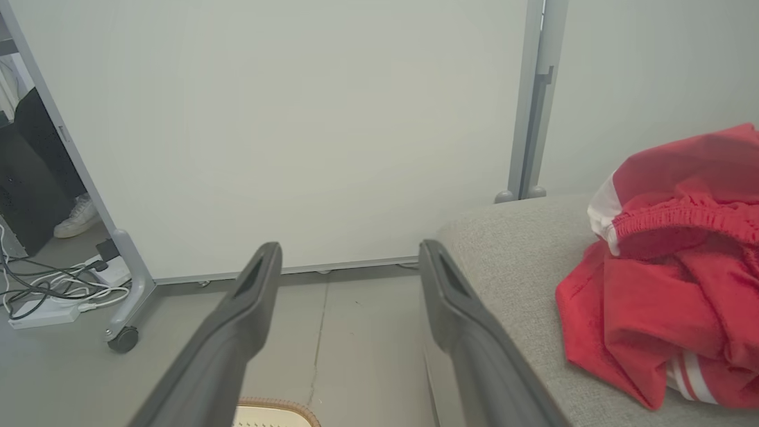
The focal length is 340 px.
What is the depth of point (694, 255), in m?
0.224
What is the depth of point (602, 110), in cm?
69.9
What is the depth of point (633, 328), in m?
0.216
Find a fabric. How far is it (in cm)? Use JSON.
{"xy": [515, 243], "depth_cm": 41.2}
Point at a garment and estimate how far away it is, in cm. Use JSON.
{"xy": [675, 291], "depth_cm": 20.8}
